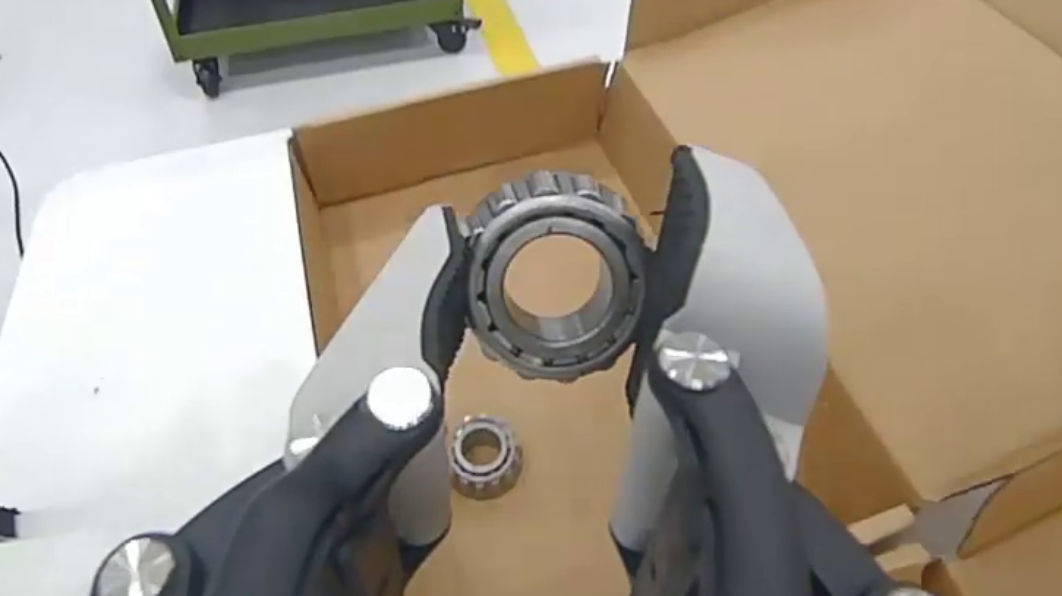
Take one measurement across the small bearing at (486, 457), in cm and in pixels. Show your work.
Physical size ≈ 3.7 cm
Edges: (486, 416), (486, 498)
Size in pixels = 498 - 416 = 82 px
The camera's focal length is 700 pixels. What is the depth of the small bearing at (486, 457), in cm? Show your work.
Distance = focal length * physical size / size in pixels = 700 * 3.7 / 82 = 31.6 cm
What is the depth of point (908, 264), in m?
0.311
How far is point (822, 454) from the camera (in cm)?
30.4
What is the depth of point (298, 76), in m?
1.566
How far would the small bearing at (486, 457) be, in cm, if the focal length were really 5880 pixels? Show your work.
Distance = focal length * physical size / size in pixels = 5880 * 3.7 / 82 = 265.3 cm
